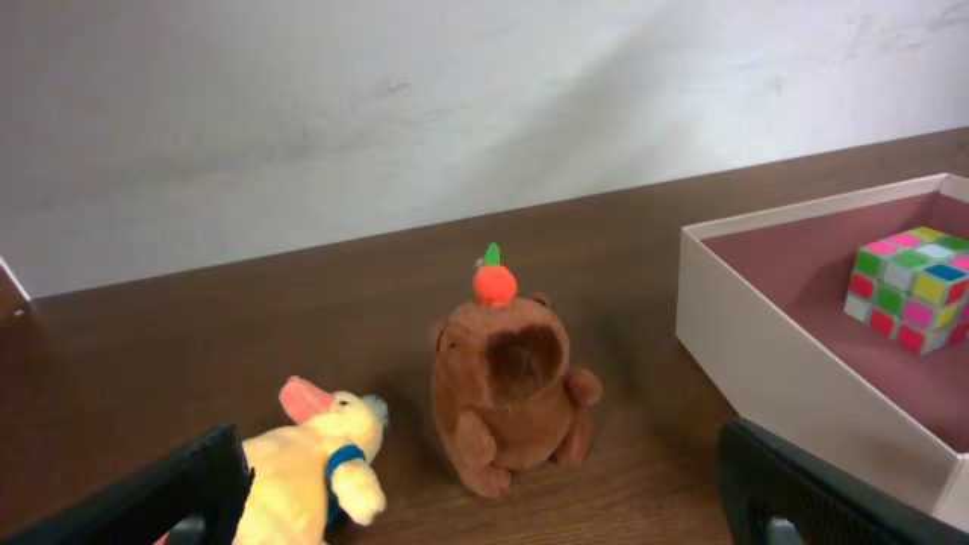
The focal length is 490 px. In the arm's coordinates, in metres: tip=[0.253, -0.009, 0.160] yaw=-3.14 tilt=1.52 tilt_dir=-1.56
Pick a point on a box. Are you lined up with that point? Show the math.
Box: pixel (863, 400)
Going straight down, the gripper lands: below the image
Gap right in the image ≈ 0.145 m
Gap up in the image ≈ 0.084 m
Image right, in the arm's axes = (cos(yaw), sin(yaw)) = (cos(-3.14), sin(-3.14)) = (-1.000, -0.002)
Image up, in the arm's axes = (-sin(yaw), cos(yaw)) = (0.002, -1.000)
Move = gap right × image right + gap up × image up = 0.145 × (-1.000, -0.002) + 0.084 × (0.002, -1.000) = (-0.145, -0.084) m
Target = tip + move = (0.253, -0.009) + (-0.145, -0.084) = (0.108, -0.093) m
Length of the move = √((-0.145)² + (-0.084)²) = 0.168 m
Lined up (within 0.02 m)? 0.168 ≥ 0.02, so no
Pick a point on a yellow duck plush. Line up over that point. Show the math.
Yellow duck plush: pixel (311, 456)
Going straight down, the gripper lands: below the image
Gap right in the image ≈ -0.112 m
Gap up in the image ≈ 0.113 m
Image right, in the arm's axes = (cos(yaw), sin(yaw)) = (cos(-3.14), sin(-3.14)) = (-1.000, -0.002)
Image up, in the arm's axes = (-sin(yaw), cos(yaw)) = (0.002, -1.000)
Move = gap right × image right + gap up × image up = -0.112 × (-1.000, -0.002) + 0.113 × (0.002, -1.000) = (0.112, -0.113) m
Target = tip + move = (0.253, -0.009) + (0.112, -0.113) = (0.365, -0.122) m
Length of the move = √(0.112² + (-0.113)²) = 0.159 m
Lined up before moving (within 0.02 m)? 0.159 ≥ 0.02, so no
